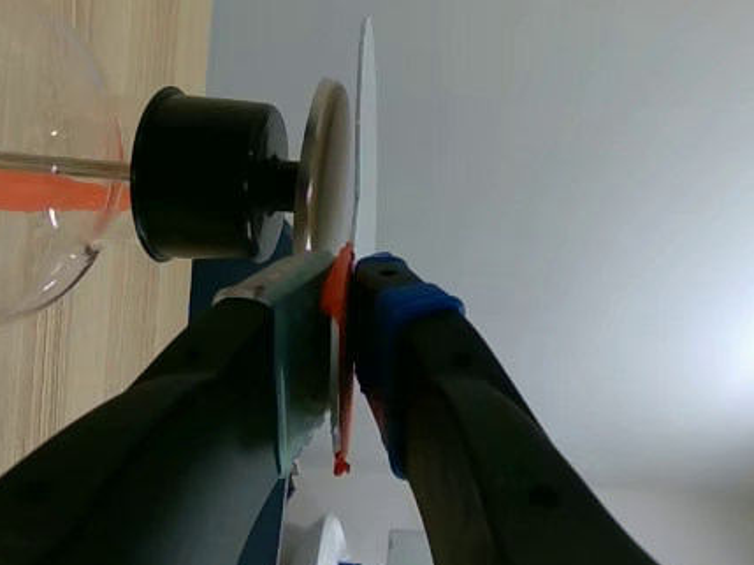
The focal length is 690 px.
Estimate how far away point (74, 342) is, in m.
0.35
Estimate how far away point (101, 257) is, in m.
0.38
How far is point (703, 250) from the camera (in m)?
1.53
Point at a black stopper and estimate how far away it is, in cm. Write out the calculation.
Position in the image: (213, 180)
Edges: (130, 170), (295, 183)
Size in pixels = √((295 - 130)² + (183 - 170)²) = 166 px
Physical size ≈ 3.3 cm
Distance from the camera = focal length × physical size / size in pixels = 690 × 3.3 / 166 = 13.7 cm
